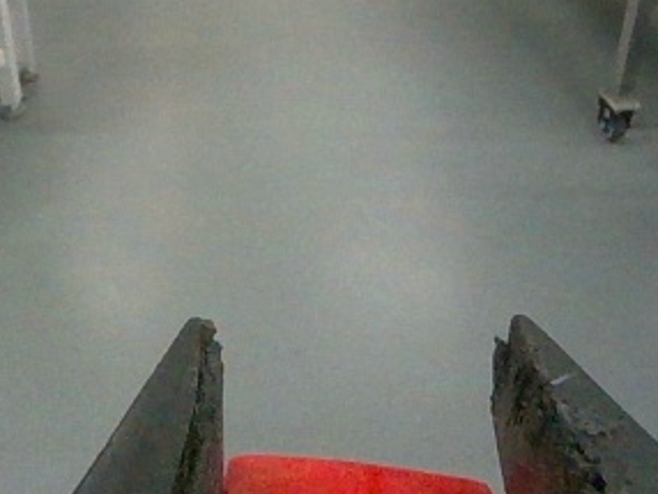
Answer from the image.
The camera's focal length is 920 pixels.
Give me the range from the camera to pixel column 638, row 462. (in inches)
Answer:
3.0 inches.
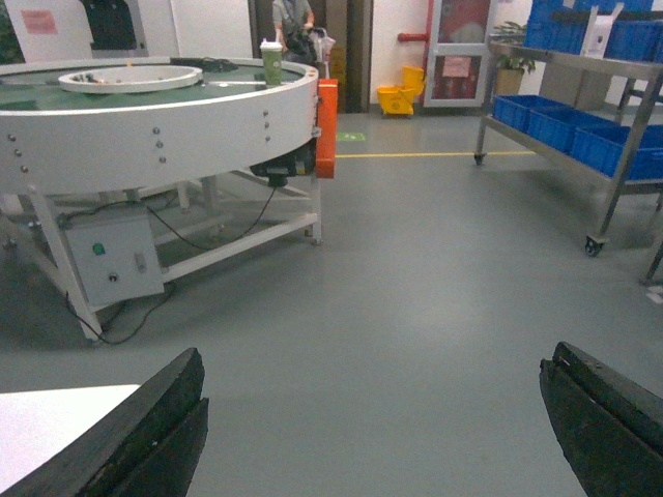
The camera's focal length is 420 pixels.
Give me the range from the camera to pixel column 175, row 407. (in inches)
Answer:
3.3 inches.
